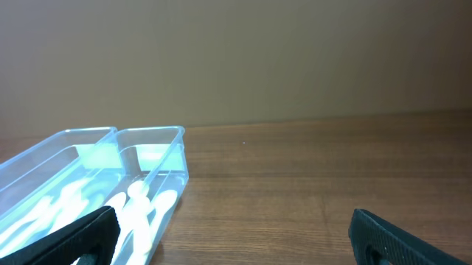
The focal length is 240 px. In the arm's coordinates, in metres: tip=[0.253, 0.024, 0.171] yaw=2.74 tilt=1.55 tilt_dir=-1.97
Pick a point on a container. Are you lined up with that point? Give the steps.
Container: at (122, 171)
Where the gripper would land if lowered straight down: below the image
Error right in the image ≈ -0.244 m
Error up in the image ≈ 0.318 m
Image right, in the arm's axes = (cos(yaw), sin(yaw)) = (cos(2.74), sin(2.74)) = (-0.920, 0.391)
Image up, in the arm's axes = (-sin(yaw), cos(yaw)) = (-0.391, -0.920)
Move = error right · image right + error up · image up = -0.244 · (-0.920, 0.391) + 0.318 · (-0.391, -0.920) = (0.100, -0.388) m
Target = tip + move = (0.253, 0.024) + (0.100, -0.388) = (0.353, -0.364) m
Length of the move = √(0.100² + (-0.388)²) = 0.401 m
Lined up (within 0.02 m)? 0.401 ≥ 0.02, so no
